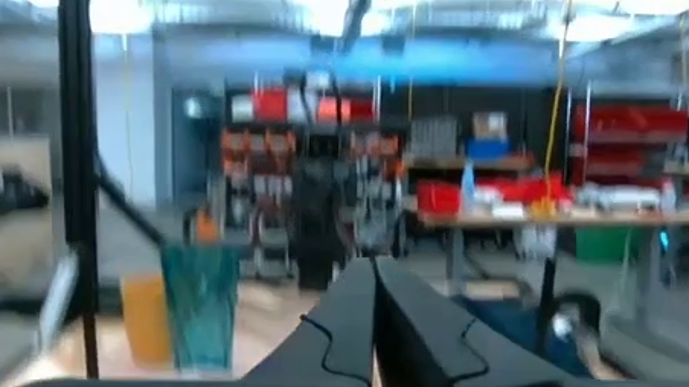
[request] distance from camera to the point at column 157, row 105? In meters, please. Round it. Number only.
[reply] 4.63
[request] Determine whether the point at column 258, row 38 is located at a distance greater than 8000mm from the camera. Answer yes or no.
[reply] No.
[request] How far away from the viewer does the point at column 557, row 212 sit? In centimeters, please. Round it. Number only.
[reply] 244
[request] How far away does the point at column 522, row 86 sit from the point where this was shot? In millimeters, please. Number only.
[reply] 4583
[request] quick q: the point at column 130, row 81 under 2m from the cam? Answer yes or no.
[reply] No.
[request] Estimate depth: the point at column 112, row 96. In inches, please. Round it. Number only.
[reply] 182
